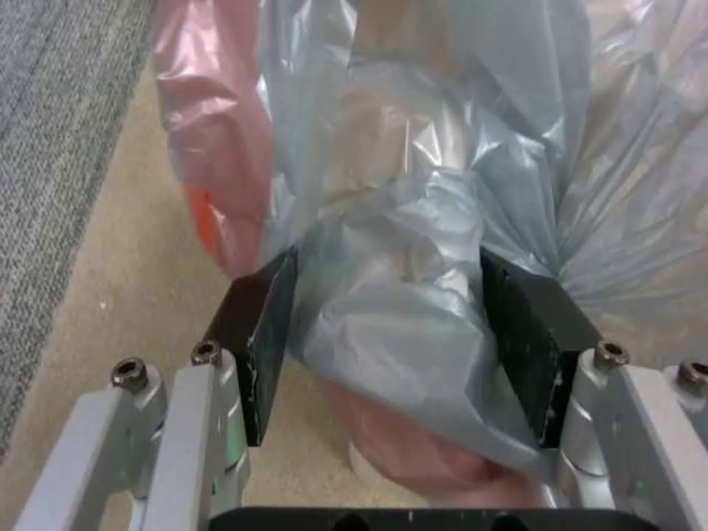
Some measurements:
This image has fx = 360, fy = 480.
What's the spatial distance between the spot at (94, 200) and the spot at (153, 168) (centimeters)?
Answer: about 6.1 cm
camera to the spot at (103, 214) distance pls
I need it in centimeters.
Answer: about 36.2 cm
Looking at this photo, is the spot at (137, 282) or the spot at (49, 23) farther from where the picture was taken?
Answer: the spot at (49, 23)
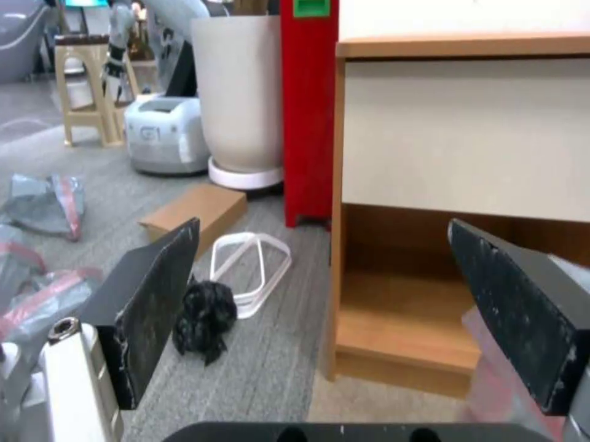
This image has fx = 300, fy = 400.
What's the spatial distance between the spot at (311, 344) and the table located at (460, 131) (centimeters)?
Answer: about 40.6 cm
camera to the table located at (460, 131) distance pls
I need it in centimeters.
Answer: about 37.1 cm
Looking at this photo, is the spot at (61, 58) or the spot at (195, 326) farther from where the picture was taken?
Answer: the spot at (61, 58)
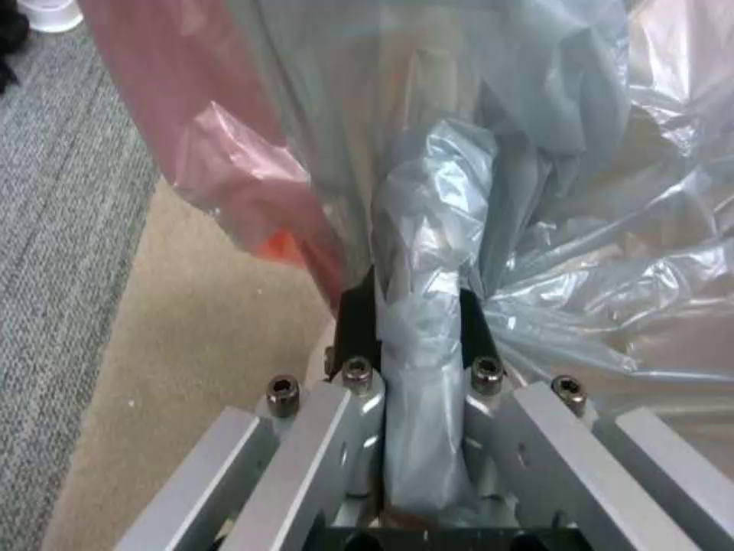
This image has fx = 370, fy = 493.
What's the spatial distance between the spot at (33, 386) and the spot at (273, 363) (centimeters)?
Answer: about 21.2 cm
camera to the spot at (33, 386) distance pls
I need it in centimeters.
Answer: about 33.5 cm
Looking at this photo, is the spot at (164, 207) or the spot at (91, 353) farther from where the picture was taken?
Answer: the spot at (164, 207)
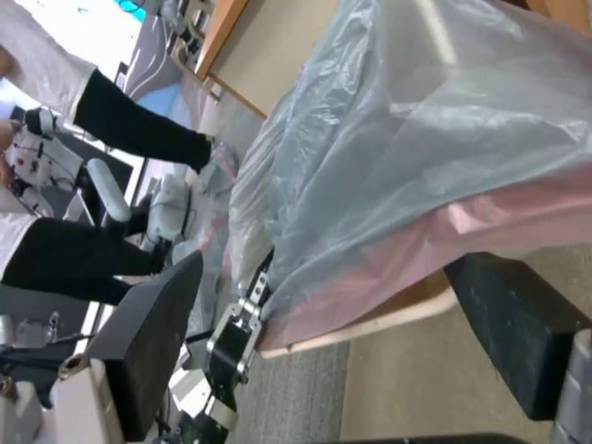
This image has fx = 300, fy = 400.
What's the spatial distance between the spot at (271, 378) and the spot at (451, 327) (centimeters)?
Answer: about 51.7 cm
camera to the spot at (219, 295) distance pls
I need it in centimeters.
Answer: about 127.2 cm
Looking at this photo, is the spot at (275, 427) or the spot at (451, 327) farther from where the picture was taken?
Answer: the spot at (275, 427)
